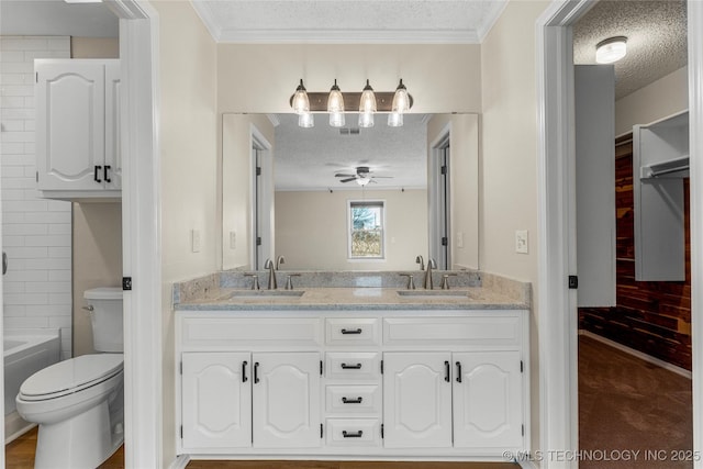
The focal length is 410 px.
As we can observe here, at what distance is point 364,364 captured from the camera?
202 centimetres

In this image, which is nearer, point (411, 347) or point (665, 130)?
point (411, 347)

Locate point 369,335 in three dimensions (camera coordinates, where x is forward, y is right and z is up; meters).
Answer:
(2.02, 0.09, -0.50)

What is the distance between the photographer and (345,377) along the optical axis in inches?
79.5

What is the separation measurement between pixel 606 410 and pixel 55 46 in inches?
169

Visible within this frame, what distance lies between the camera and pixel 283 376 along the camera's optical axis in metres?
2.01

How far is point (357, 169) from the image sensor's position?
8.89ft

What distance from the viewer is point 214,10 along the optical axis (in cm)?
233

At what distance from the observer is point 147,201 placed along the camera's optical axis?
5.77 feet

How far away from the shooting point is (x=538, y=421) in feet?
6.25

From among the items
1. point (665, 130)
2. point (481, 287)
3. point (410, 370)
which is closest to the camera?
point (410, 370)

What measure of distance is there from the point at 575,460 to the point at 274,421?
1382mm

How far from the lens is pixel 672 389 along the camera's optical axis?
3.13 m

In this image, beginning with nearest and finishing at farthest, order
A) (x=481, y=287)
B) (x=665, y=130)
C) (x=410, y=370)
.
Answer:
(x=410, y=370) < (x=481, y=287) < (x=665, y=130)

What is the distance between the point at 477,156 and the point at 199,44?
177cm

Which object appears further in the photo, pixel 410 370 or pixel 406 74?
pixel 406 74

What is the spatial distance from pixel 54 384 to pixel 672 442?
10.6 feet

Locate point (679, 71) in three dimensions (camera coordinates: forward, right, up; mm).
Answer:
(3480, 2790, 1383)

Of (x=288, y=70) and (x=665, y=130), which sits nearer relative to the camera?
(x=288, y=70)

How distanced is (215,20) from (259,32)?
0.86 ft

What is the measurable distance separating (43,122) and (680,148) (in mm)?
4414

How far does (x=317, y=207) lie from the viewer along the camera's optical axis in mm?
2691

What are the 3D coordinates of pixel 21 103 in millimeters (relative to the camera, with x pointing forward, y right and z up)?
(2631, -2123, 841)
